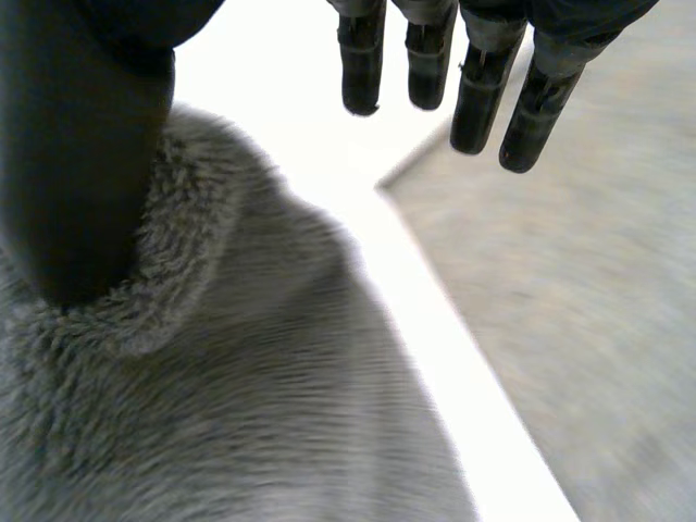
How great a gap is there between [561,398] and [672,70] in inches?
19.21

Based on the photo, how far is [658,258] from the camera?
534mm

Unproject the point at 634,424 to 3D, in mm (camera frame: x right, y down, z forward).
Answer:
(336, 194, 491)

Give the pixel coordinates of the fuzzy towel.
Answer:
(251,413)

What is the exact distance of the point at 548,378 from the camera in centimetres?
56.4

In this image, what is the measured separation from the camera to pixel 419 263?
2.339ft

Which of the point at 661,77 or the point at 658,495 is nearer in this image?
the point at 658,495

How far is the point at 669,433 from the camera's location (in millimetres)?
470

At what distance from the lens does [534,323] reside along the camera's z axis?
0.600 metres

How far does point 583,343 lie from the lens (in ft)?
1.813

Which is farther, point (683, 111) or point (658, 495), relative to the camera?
point (683, 111)

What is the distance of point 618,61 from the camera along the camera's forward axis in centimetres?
65.7

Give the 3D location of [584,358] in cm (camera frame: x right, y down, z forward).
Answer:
(30.9, 13.0, 54.6)

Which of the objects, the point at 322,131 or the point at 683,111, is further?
the point at 322,131

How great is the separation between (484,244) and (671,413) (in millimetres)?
324

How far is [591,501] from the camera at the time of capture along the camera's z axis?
1.612 feet

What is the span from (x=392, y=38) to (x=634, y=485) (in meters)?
0.678

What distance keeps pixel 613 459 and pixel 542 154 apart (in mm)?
440
